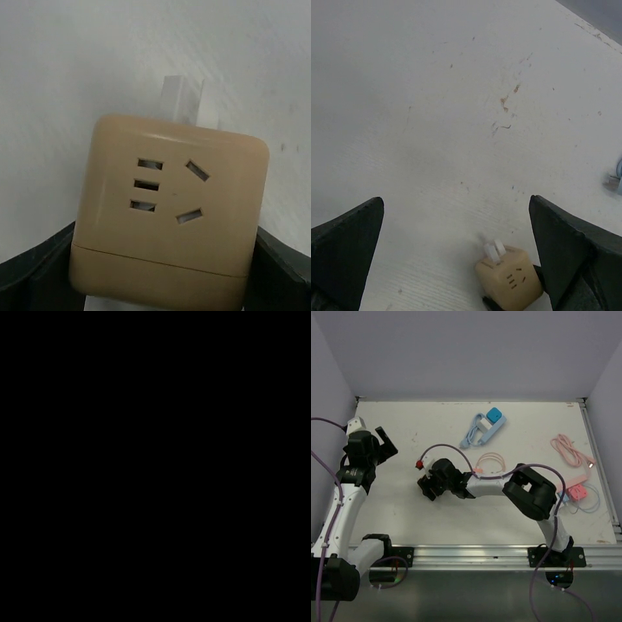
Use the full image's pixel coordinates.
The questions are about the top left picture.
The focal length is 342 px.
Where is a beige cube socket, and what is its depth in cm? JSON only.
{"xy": [169, 214], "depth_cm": 10.3}
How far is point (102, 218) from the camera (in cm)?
10.3
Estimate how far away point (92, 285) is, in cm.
10.2
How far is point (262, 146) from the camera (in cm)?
10.6
